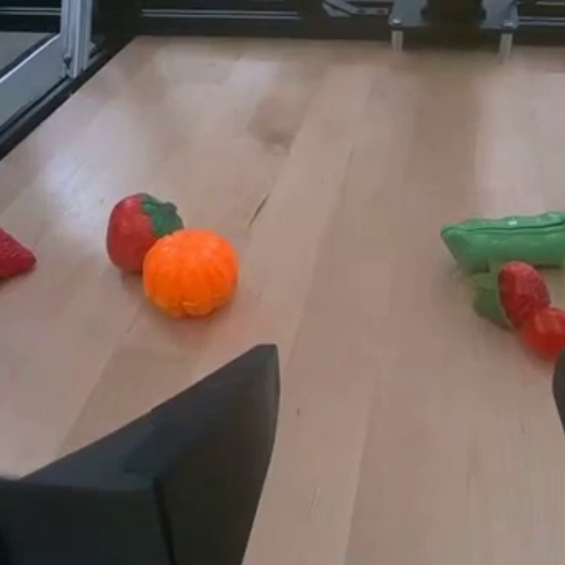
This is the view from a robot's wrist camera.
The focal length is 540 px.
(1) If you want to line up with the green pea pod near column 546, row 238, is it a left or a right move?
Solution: Going by the photo, right.
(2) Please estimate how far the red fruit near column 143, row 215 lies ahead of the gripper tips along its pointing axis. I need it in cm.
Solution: Something like 21.2 centimeters.
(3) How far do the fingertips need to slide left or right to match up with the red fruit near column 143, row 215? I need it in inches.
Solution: Something like 5.4 inches to the left.
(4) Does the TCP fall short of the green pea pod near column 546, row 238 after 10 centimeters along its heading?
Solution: Yes.
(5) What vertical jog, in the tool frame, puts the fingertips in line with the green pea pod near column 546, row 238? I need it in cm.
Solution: Shift 2.2 centimeters down.
